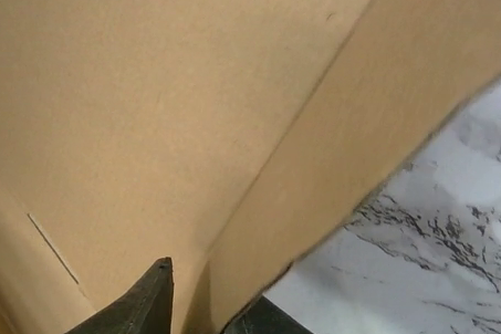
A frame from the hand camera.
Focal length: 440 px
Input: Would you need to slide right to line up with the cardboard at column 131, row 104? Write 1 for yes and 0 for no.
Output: 0
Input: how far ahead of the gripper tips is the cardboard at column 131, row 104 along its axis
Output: Approximately 0.090 metres.
